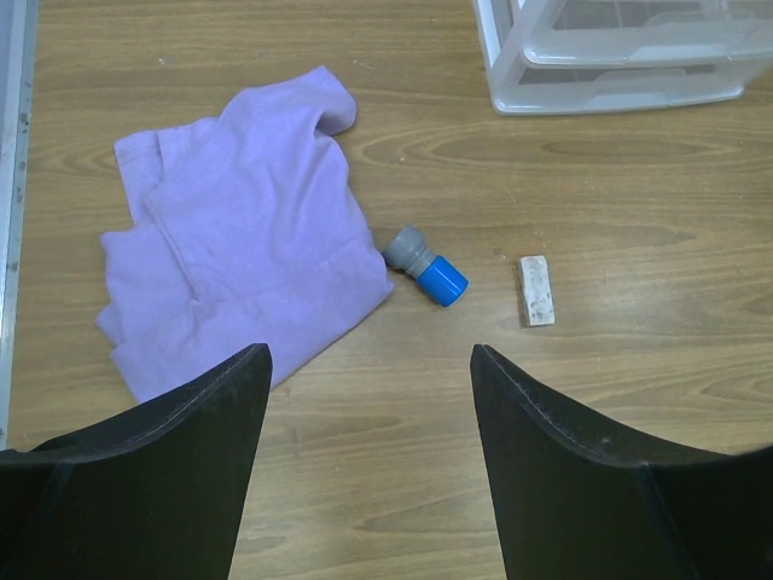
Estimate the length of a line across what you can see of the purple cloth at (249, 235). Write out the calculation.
True size ≈ 18.0 cm
Opposite edges: (106, 265), (361, 213)
Apparent size = √((361 − 106)² + (265 − 213)²) = 260 px
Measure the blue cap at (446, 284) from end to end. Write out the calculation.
True size ≈ 3.0 cm
Opposite edges: (427, 268), (458, 295)
Apparent size = √((458 − 427)² + (295 − 268)²) = 41 px
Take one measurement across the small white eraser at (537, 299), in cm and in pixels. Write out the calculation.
True size ≈ 5.5 cm
Opposite edges: (531, 256), (541, 325)
Apparent size = √((541 − 531)² + (325 − 256)²) = 70 px
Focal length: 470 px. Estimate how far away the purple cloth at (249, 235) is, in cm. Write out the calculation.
Depth = focal length × true size ÷ apparent size = 470 × 18.0 ÷ 260 = 32.5 cm
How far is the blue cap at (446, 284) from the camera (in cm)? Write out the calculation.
Depth = focal length × true size ÷ apparent size = 470 × 3.0 ÷ 41 = 34.4 cm
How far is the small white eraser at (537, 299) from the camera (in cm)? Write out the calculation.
Depth = focal length × true size ÷ apparent size = 470 × 5.5 ÷ 70 = 36.9 cm
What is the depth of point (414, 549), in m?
0.338
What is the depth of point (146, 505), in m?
0.076
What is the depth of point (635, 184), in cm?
40.4
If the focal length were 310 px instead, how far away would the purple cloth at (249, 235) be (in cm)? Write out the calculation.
Depth = focal length × true size ÷ apparent size = 310 × 18.0 ÷ 260 = 21.5 cm
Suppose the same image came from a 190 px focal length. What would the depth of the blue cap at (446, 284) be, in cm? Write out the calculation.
Depth = focal length × true size ÷ apparent size = 190 × 3.0 ÷ 41 = 13.9 cm
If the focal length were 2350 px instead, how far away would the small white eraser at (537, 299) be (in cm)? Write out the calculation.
Depth = focal length × true size ÷ apparent size = 2350 × 5.5 ÷ 70 = 184.6 cm
